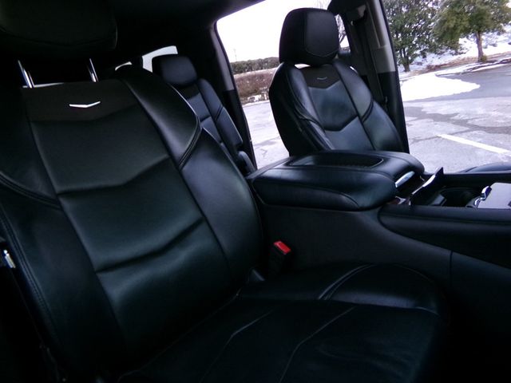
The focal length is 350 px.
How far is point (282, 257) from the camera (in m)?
0.881
